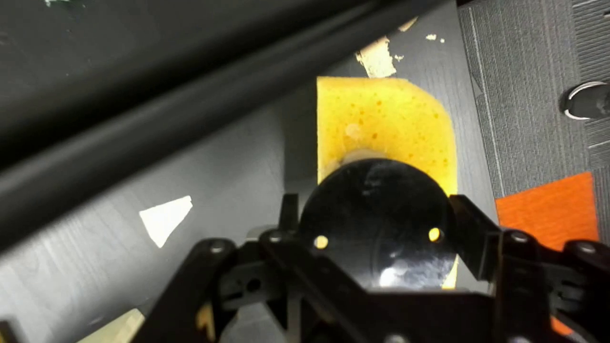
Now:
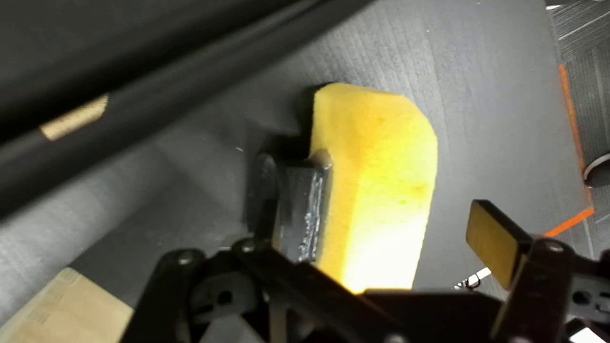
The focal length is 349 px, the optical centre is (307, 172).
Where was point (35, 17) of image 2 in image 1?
[159, 163]
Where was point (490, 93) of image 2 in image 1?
hidden
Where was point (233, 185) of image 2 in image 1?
hidden
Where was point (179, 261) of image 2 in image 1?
on the gripper
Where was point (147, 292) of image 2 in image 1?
on the gripper
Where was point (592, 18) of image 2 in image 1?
out of view
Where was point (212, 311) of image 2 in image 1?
on the gripper
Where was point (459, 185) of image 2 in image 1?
hidden
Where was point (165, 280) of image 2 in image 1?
on the gripper
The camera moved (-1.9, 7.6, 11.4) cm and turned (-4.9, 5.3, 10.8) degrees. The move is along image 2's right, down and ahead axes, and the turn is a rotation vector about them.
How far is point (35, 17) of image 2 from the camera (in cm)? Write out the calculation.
In image 1: (159, 163)
Lens distortion: small
Corrected for the turn = (159, 163) rotated by (4.9, -5.3, -10.8) degrees = (117, 165)
Parallax in y = 165 - 17 = 148 px
Pixels from centre = 165 - 172 = -7 px
Depth = (focal length · move down - pixels from centre · move ahead) / parallax = (349 · 7.6 - (-7) · 11.4) / 148 = (2652.4 - (-79.8)) / 148 = 2732.2 / 148 = 18.5 cm
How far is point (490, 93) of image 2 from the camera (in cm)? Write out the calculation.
In image 1: hidden, so can't triangulate
Estimated depth ≈ 25.4 cm
